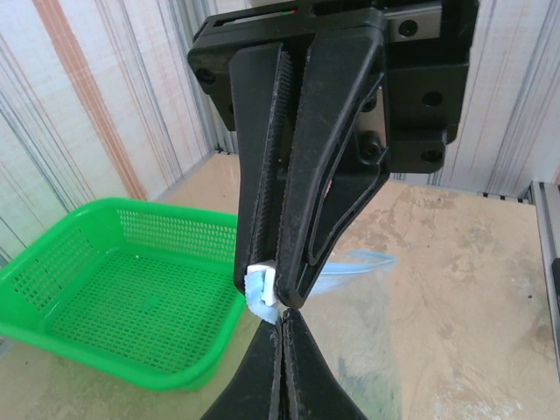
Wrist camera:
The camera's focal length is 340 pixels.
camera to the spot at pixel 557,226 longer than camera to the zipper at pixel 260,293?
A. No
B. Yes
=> B.
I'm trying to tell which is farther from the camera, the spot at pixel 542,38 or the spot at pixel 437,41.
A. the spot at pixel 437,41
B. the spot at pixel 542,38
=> B.
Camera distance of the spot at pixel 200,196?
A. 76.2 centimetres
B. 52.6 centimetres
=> A.
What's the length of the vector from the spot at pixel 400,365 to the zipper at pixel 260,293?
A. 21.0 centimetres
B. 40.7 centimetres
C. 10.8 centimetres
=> B.
